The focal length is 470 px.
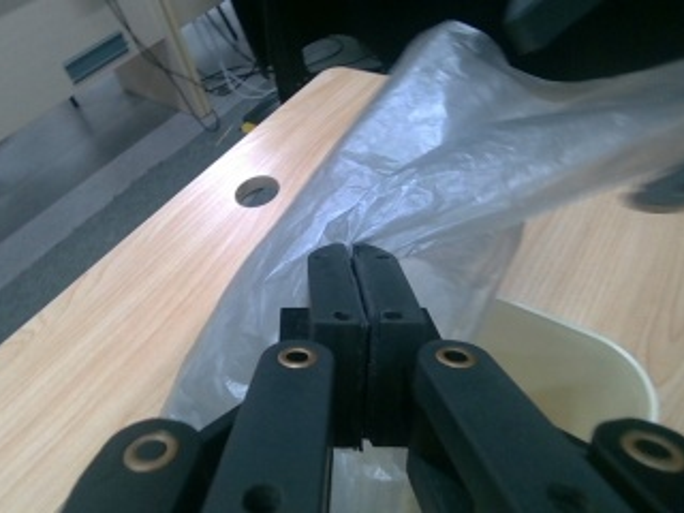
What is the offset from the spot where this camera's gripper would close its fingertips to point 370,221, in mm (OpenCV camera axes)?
(8, -17, 16)

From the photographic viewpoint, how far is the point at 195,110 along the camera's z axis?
167.3cm

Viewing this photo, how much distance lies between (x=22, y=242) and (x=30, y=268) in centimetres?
14.4

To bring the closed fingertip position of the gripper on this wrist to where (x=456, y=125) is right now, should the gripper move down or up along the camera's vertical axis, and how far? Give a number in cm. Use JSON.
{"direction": "up", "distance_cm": 5.1}

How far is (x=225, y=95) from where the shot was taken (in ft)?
5.873

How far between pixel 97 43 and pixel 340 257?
153.8cm

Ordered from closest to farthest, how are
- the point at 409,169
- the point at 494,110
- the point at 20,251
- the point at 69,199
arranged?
1. the point at 409,169
2. the point at 494,110
3. the point at 20,251
4. the point at 69,199

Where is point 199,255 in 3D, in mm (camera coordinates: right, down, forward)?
(-141, -1, 449)

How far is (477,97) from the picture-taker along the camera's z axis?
0.163 m

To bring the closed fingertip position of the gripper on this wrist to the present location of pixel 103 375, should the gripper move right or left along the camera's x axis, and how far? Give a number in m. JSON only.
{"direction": "left", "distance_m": 0.200}

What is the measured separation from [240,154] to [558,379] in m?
0.433

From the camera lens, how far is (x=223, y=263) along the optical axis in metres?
0.438

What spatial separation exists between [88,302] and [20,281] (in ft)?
3.656

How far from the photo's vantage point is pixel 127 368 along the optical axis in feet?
1.231

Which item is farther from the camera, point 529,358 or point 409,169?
point 529,358

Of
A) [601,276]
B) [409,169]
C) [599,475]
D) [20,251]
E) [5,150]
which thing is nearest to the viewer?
[599,475]

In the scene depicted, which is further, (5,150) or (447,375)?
(5,150)

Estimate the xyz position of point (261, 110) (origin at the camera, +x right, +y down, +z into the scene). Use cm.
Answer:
(-29.6, -53.7, 168.0)

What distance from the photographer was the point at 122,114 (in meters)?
1.817

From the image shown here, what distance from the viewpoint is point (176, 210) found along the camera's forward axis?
1.633 feet

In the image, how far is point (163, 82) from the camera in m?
1.668

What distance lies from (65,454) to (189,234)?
0.745ft

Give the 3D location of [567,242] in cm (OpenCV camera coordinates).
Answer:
(18.6, -1.2, 40.2)

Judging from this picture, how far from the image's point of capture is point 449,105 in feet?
0.521

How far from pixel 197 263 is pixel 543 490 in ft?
1.401

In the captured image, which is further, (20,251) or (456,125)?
(20,251)

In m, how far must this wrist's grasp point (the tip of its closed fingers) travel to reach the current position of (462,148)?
0.066
